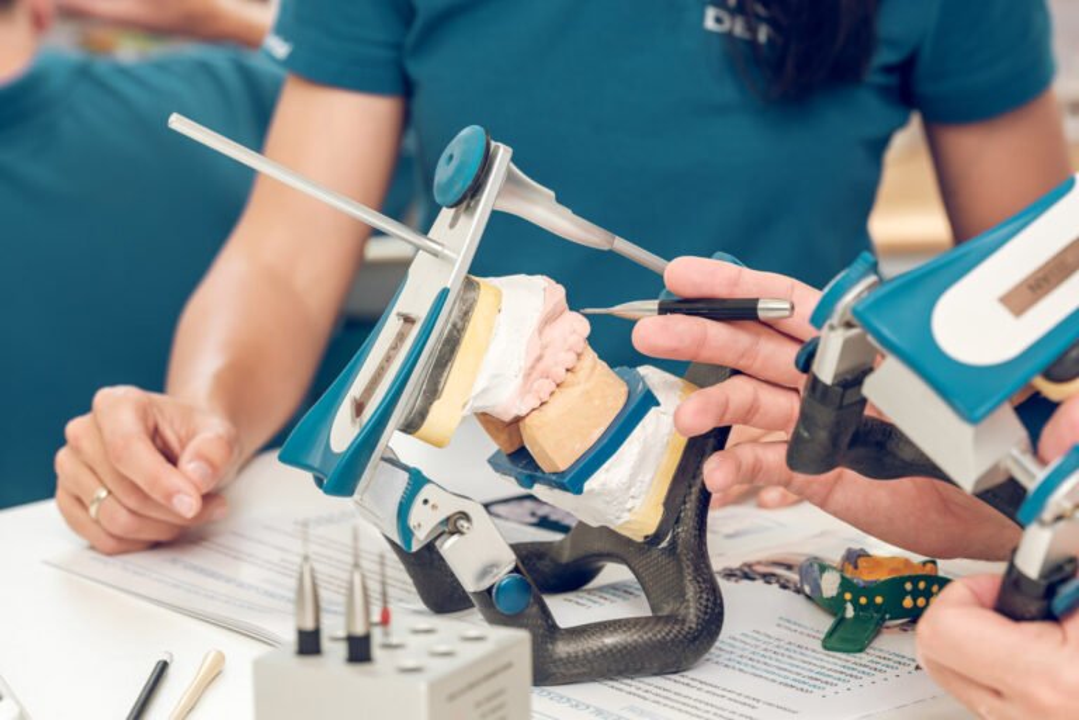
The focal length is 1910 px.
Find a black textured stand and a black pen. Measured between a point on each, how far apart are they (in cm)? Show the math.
Black textured stand: pixel (582, 561), depth ≈ 82.0 cm
Black pen: pixel (704, 310), depth ≈ 75.1 cm
Difference across the image ≈ 11.6 cm
Depth difference = 82.0 − 75.1 = 6.9 cm
Total distance = √(difference across the image² + depth difference²) = √(11.6² + 6.9²) = 13.5 cm
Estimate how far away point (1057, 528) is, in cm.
62.6
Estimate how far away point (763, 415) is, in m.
0.76
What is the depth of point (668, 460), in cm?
76.4
